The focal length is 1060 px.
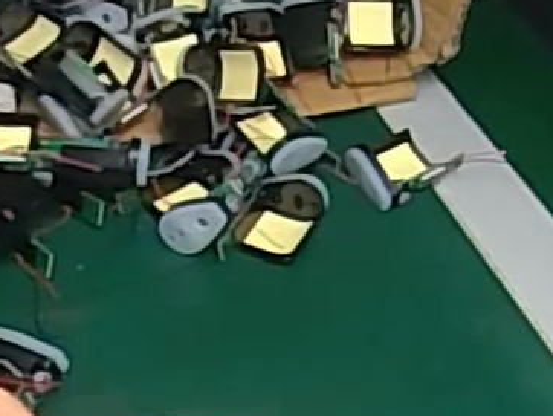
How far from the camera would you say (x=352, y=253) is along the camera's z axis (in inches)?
19.42

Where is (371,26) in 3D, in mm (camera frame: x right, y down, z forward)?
(55, -104, 606)

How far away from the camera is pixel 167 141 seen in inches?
21.24

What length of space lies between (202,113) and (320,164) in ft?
0.209

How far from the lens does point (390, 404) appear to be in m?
0.423

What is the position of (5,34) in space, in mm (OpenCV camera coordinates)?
(-129, -83, 523)

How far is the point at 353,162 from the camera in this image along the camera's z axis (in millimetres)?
523

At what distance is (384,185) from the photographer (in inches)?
20.44

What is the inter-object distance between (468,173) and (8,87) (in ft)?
0.730

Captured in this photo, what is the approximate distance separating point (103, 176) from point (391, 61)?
18.3 cm

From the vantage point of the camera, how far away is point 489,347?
453 mm

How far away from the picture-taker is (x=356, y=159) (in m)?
0.522

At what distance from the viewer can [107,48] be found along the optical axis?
0.543 meters

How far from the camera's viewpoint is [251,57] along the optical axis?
531 mm

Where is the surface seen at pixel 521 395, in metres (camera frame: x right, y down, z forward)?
(0.101, 0.077, 0.432)
